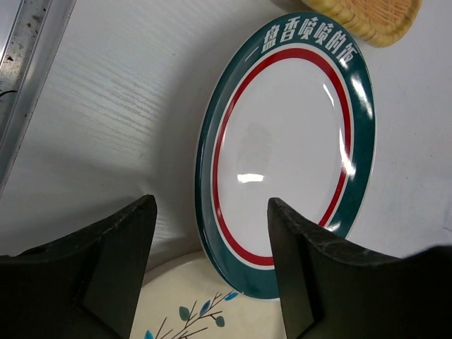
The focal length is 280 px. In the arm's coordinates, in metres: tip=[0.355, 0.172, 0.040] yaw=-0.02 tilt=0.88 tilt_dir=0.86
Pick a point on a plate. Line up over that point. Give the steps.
Plate: pixel (287, 134)
Going straight down, the gripper lands at: (206, 201)
Gap right in the picture ~ 0.080 m
Gap up in the picture ~ 0.030 m
Picture right, in the arm's axes = (cos(yaw), sin(yaw)) = (cos(-0.02), sin(-0.02)) = (1.000, -0.020)
Picture up, in the arm's axes = (-sin(yaw), cos(yaw)) = (0.020, 1.000)
Move = gap right * picture right + gap up * picture up = 0.080 * (1.000, -0.020) + 0.030 * (0.020, 1.000) = (0.081, 0.028) m
New position = tip + move = (0.355, 0.172) + (0.081, 0.028) = (0.436, 0.200) m
Distance to move = sqrt(0.081**2 + 0.028**2) = 0.086 m
Already lined up (within 0.02 m)? 0.086 >= 0.02, so no
